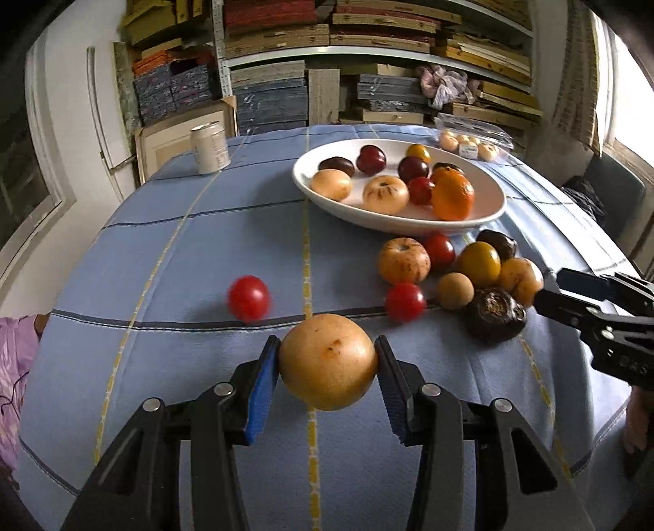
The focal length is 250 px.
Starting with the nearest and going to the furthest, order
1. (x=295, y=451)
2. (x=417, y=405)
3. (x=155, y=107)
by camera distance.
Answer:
1. (x=417, y=405)
2. (x=295, y=451)
3. (x=155, y=107)

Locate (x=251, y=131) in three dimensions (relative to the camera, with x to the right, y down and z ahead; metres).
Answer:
(-0.426, -0.806, 1.168)

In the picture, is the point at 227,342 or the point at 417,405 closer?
the point at 417,405

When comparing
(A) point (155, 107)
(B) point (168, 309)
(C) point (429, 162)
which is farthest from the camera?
(A) point (155, 107)

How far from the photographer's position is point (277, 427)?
0.388 ft

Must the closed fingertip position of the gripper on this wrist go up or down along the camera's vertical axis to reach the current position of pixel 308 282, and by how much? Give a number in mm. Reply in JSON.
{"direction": "up", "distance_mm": 31}

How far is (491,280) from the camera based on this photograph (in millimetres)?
162

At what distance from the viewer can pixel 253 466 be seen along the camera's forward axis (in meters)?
0.101

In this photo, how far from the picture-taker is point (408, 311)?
152mm

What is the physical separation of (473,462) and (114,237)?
1.455ft

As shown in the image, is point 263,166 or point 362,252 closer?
point 362,252

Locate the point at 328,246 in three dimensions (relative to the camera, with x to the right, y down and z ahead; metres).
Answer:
(0.000, -0.029, 0.224)

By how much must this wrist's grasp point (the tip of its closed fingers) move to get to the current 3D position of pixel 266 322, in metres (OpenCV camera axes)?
(-0.042, -0.004, 0.038)

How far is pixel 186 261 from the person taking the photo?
0.717 ft

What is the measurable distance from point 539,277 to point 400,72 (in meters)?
1.463

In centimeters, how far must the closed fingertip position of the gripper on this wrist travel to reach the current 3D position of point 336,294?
5.8

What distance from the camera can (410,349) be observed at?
0.150m

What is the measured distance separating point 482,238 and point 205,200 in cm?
33.5

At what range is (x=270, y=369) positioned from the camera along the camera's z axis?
94 mm

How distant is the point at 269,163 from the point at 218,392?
1.300ft

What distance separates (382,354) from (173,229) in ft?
0.921

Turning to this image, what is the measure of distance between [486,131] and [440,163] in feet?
0.957

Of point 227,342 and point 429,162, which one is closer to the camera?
point 227,342

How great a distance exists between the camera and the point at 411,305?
0.152 meters

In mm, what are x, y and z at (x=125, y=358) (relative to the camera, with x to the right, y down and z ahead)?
(-161, 63, 143)

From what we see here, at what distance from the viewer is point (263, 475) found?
0.321 ft

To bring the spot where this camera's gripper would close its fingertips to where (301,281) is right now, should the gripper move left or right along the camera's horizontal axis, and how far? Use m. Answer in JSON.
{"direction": "left", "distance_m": 0.021}
